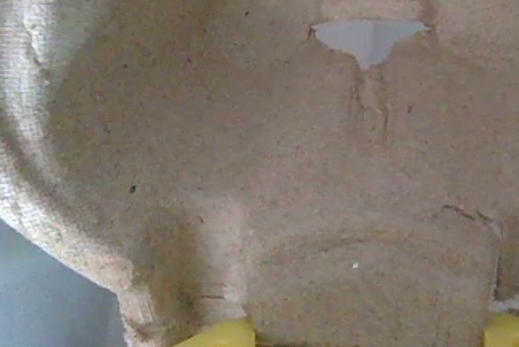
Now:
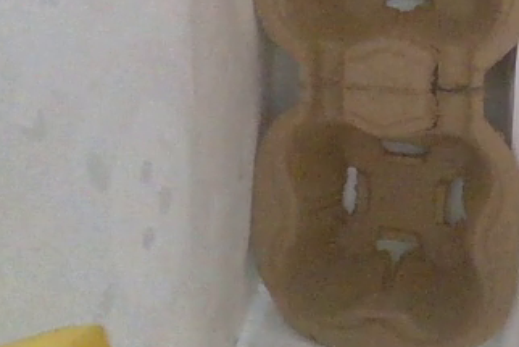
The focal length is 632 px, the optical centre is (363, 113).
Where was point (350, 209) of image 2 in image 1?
hidden
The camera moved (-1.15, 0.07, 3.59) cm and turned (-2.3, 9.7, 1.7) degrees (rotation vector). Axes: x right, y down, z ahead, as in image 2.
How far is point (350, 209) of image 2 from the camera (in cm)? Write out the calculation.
Same point in image 1: hidden, so can't triangulate
Depth by eye ≈ 29.5 cm
